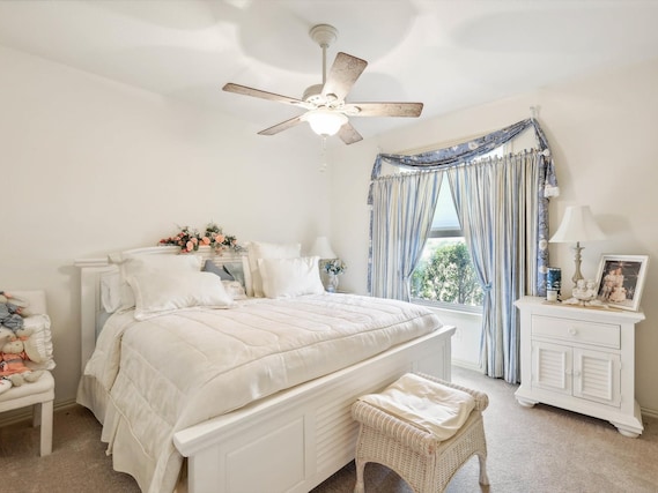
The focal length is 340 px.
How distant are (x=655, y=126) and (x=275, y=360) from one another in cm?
314

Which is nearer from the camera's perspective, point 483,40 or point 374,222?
point 483,40

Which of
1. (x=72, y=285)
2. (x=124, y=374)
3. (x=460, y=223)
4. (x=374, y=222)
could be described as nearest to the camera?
(x=124, y=374)

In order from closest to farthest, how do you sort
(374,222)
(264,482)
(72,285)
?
1. (264,482)
2. (72,285)
3. (374,222)

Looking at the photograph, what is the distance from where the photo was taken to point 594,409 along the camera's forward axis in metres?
2.27

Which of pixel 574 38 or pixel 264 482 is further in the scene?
pixel 574 38

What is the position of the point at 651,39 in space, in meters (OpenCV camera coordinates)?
(2.22, -1.42, 2.21)

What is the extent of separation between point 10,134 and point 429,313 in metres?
3.36

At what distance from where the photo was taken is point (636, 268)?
7.63 feet

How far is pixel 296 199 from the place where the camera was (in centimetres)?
439

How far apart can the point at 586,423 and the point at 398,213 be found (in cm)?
253

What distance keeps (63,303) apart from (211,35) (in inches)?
91.5

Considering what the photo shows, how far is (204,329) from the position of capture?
186 cm

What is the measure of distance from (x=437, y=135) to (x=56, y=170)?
11.5ft

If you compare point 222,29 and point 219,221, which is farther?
point 219,221

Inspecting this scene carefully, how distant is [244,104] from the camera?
344cm

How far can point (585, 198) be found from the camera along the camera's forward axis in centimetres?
269

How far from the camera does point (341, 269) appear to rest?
4.18 metres

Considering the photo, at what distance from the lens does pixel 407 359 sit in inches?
87.3

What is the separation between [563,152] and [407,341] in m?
2.14

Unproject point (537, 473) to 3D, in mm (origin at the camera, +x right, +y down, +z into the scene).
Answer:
(1160, 1268, 1817)

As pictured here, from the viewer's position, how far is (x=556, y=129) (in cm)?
284

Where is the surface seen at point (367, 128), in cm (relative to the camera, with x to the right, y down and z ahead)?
(47, -142, 404)
